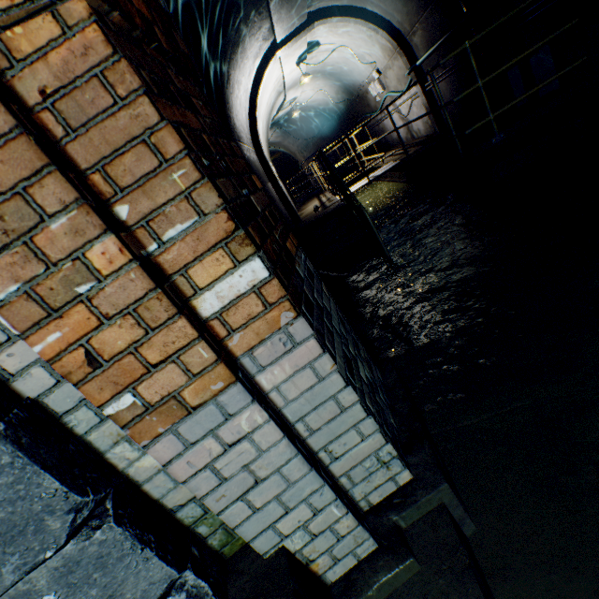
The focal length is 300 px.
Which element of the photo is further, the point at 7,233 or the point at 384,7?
the point at 384,7

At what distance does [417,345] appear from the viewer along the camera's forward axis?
2.85 m

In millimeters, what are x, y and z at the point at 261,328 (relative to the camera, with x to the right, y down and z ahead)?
(-139, 105, 1101)

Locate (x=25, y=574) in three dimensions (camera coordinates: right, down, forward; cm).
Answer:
(-76, 76, 83)

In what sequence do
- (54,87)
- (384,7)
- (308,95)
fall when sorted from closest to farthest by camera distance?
(54,87) < (384,7) < (308,95)

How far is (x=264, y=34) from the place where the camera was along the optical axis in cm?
635

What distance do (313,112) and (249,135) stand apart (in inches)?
345

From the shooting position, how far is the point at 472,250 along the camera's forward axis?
159 inches

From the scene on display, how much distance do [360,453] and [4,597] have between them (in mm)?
1210

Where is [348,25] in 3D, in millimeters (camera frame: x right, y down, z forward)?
(1246, -6941, 7594)

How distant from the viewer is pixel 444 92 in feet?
22.6

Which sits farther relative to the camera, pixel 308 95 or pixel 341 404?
pixel 308 95

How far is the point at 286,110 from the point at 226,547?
1581cm

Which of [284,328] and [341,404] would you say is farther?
[341,404]

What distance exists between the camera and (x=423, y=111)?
8320 mm

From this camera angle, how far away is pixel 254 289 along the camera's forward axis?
1.06m

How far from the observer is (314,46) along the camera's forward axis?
8.70 metres

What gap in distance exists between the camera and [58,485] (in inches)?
32.3

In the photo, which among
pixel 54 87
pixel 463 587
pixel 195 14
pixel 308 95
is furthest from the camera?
pixel 308 95

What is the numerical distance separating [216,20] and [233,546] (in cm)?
603

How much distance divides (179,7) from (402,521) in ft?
16.4

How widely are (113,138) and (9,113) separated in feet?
0.73

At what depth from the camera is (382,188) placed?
1102cm
